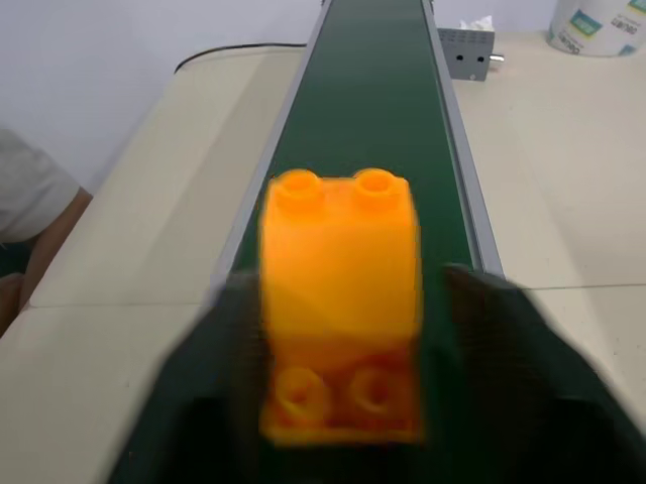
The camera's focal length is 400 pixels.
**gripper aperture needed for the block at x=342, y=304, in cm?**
3.6 cm

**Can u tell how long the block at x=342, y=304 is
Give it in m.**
Around 0.061 m, longest side.

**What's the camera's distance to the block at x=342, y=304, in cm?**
9.0 cm from the camera.

